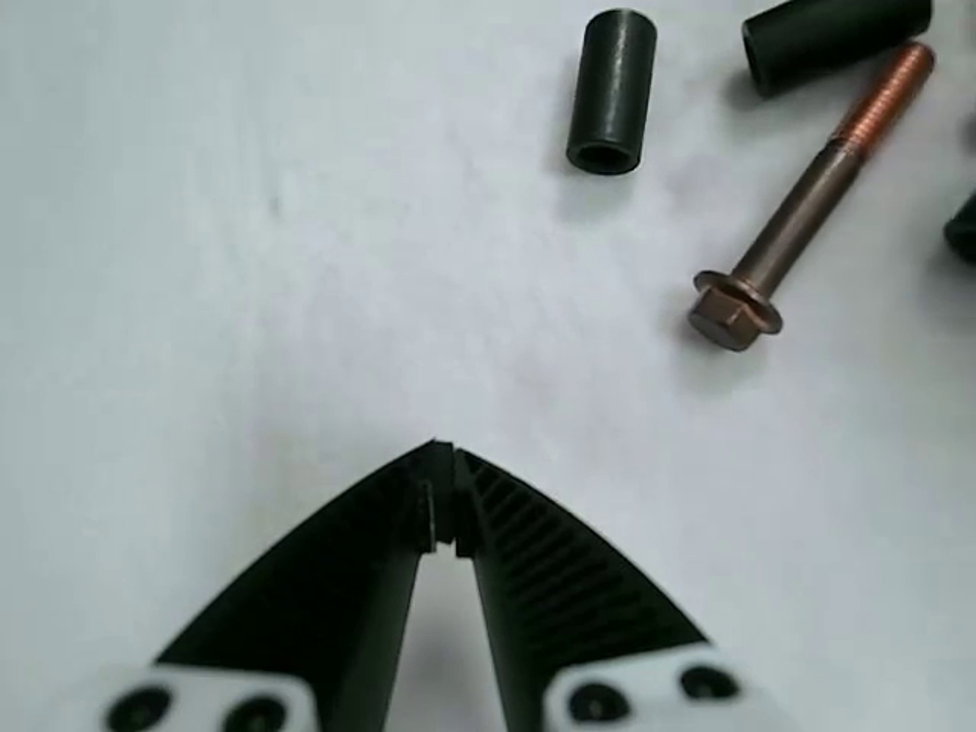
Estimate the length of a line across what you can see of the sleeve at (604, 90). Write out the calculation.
Physical size ~ 1.7 cm
Edge pixels: (576, 86), (649, 97)
Size in the image = sqrt((649 - 576)**2 + (97 - 86)**2) = 74 px
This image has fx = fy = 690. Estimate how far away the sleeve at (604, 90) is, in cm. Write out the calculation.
Depth = focal length * physical size / size in the image = 690 * 1.7 / 74 = 15.9 cm
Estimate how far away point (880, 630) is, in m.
0.13
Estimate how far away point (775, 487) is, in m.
0.14
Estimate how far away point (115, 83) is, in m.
0.25
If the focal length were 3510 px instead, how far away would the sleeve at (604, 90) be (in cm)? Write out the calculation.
Depth = focal length * physical size / size in the image = 3510 * 1.7 / 74 = 80.6 cm
